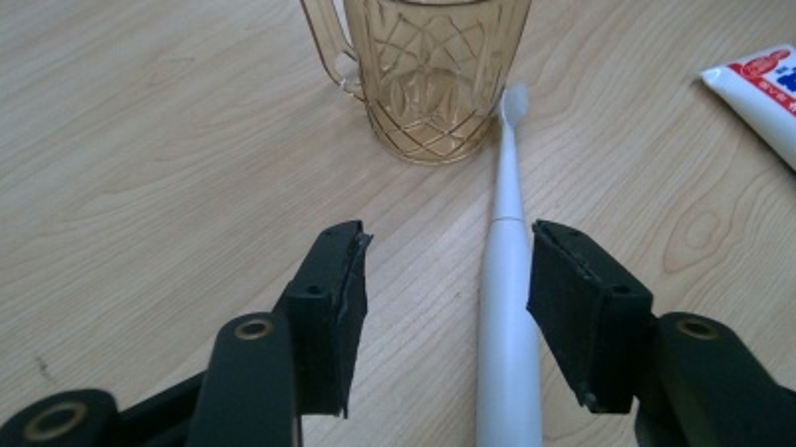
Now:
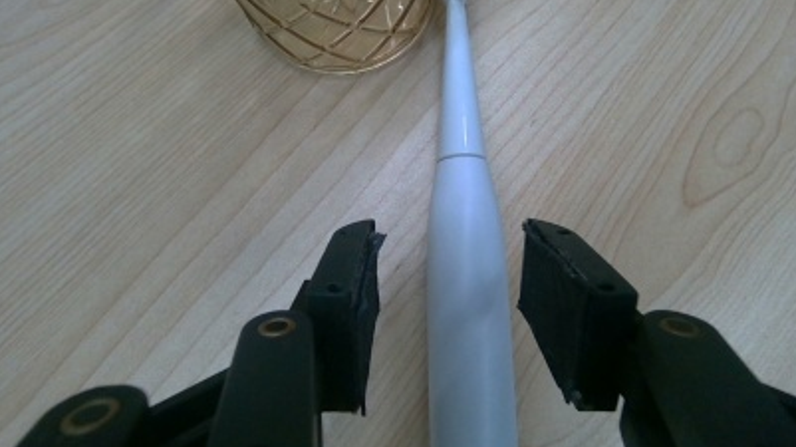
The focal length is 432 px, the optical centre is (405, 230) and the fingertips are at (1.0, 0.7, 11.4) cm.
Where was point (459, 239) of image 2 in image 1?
[504, 274]
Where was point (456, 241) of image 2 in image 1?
[502, 275]
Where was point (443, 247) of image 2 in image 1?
[493, 279]
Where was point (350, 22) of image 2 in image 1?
[443, 131]
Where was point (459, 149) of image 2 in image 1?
[507, 214]
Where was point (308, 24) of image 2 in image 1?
[418, 130]
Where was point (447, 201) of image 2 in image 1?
[497, 249]
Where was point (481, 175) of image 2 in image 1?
[521, 233]
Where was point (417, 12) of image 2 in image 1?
[482, 130]
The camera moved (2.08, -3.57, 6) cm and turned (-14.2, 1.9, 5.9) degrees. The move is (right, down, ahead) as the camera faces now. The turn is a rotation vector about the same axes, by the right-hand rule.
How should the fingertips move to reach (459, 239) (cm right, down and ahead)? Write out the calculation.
Match in image 1: (504, 274)
Lens distortion: small
With the camera's turn undone = (504, 274) rotated by (14.2, -1.9, -5.9) degrees = (488, 157)
Shift in y = 157 - 239 = -82 px
Pixels from centre = 157 - 230 = -73 px
Depth = (focal length × move down - pixels from centre × move ahead) / shift = (432 × (-3.57) - (-73) × 6) / (-82) = (-1542.24 - (-438)) / (-82) = -1104.24 / (-82) = 13.5 cm
Right of the camera = (x - centre x) × depth / focal length = (459 - 405) × 13.5 / 432 = 1.7 cm
Down from the camera = (y - centre y) × depth / focal length = (239 - 230) × 13.5 / 432 = 0.3 cm
From the fingertips = (right, down, depth) - fingertips = (1.7, 0.3, 13.5) - (1.0, 0.7, 11.4) = (0.7, -0.4, 2.1) cm
Between the fingers? no
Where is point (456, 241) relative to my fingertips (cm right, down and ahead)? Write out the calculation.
Match in image 1: (502, 275)
Lens distortion: small
With the camera's turn undone = (502, 275) rotated by (14.2, -1.9, -5.9) degrees = (486, 158)
Shift in y = 158 - 241 = -83 px
Pixels from centre = 158 - 230 = -72 px
Depth = (focal length × move down - pixels from centre × move ahead) / shift = (432 × (-3.57) - (-72) × 6) / (-83) = (-1542.24 - (-432)) / (-83) = -1110.24 / (-83) = 13.4 cm
Right of the camera = (x - centre x) × depth / focal length = (456 - 405) × 13.4 / 432 = 1.6 cm
Down from the camera = (y - centre y) × depth / focal length = (241 - 230) × 13.4 / 432 = 0.3 cm
From the fingertips = (right, down, depth) - fingertips = (1.6, 0.3, 13.4) - (1.0, 0.7, 11.4) = (0.6, -0.4, 2.0) cm
Between the fingers? no
